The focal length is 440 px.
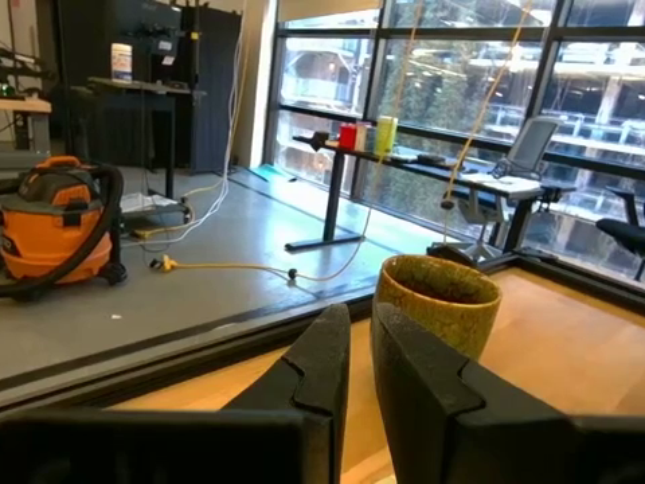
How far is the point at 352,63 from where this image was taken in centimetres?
444.2

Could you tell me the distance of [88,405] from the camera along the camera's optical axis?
323 millimetres

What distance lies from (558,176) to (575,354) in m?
3.189

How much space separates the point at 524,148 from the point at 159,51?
2701 millimetres

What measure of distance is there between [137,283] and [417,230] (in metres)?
2.445

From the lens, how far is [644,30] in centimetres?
282.1

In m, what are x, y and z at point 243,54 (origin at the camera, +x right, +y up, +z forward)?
(-0.902, 2.144, 4.953)

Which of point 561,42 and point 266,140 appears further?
point 266,140

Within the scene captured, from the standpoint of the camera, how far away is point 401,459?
0.081 meters

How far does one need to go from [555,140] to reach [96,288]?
3.289 m

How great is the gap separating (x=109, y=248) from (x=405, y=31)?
3.167 meters

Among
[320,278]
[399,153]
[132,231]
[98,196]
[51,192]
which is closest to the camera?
[51,192]

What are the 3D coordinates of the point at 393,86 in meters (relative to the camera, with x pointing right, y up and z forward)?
(0.666, 1.474, 4.156)

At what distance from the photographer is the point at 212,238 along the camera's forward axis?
3.350 metres

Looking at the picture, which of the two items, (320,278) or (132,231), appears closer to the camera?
(320,278)

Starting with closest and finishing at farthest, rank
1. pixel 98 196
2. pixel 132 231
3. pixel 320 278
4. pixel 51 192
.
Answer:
pixel 51 192 < pixel 98 196 < pixel 320 278 < pixel 132 231

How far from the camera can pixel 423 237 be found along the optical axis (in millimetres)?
3766

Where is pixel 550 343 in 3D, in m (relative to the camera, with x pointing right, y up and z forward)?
(0.279, -0.125, 0.537)

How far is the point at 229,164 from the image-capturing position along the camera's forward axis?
17.127 ft

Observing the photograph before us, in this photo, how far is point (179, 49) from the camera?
3.243 metres

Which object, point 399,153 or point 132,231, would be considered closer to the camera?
point 399,153

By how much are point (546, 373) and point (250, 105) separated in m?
5.150

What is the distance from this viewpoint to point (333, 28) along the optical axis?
4513 millimetres
